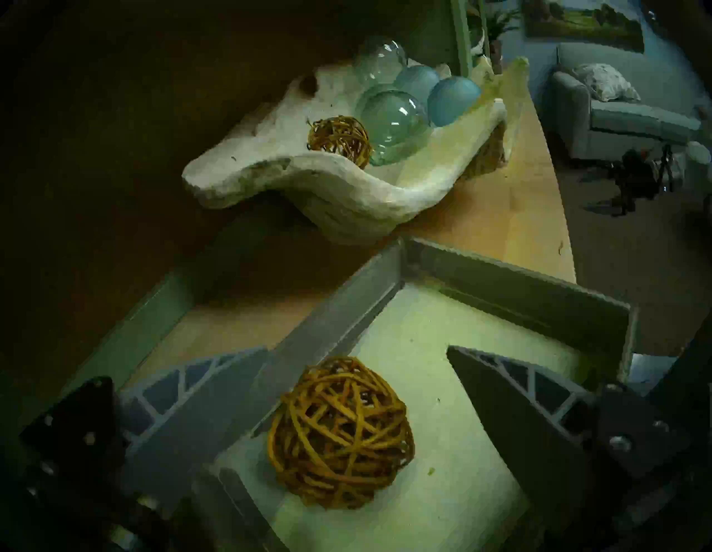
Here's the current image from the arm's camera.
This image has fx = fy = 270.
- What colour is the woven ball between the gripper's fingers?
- Golden brown
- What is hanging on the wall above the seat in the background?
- A landscape picture
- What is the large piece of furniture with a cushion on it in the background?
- A sofa or armchair
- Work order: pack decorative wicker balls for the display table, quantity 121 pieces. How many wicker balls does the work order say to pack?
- 121 pieces
- Is the separation between the spot at pixel (546, 40) and the camera under 55 inches? Yes or no?
- No.
- how far is it the square grey tray at (520, 293) to the spot at pixel (190, 206)
A rough figure will do.
- Around 16 inches.
- What depth would a depth sensor at the camera report for the square grey tray at (520, 293)? A rough figure will do.
- Around 8 inches.
- Estimate depth: the big cream clam shell at (230, 181). A rough figure will do.
- Around 7 inches.
